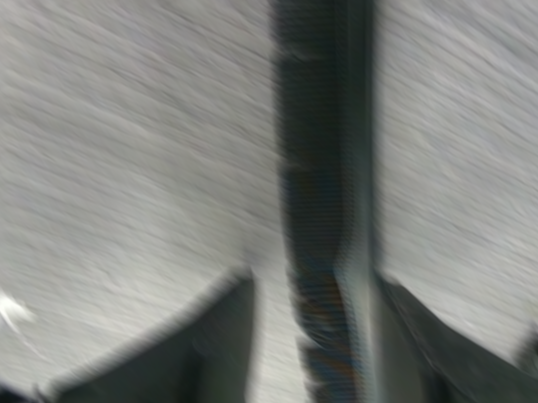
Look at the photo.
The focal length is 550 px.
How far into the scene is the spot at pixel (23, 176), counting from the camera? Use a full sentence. From the look of it, the spot at pixel (23, 176) is 141 mm from the camera.
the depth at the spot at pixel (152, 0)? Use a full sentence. The spot at pixel (152, 0) is at a depth of 116 mm.
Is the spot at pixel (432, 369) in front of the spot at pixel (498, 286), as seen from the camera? Yes.
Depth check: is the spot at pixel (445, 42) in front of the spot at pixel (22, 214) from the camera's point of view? Yes.
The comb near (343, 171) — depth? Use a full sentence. The distance between the camera and the comb near (343, 171) comes out to 133 mm.
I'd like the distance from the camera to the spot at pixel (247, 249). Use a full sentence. From the look of it, the spot at pixel (247, 249) is 151 mm from the camera.
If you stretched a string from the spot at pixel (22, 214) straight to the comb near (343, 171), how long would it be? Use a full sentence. The spot at pixel (22, 214) and the comb near (343, 171) sit about 83 mm from each other.
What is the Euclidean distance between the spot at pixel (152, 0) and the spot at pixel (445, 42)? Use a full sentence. Taking depth into account, the spot at pixel (152, 0) and the spot at pixel (445, 42) are 62 mm apart.
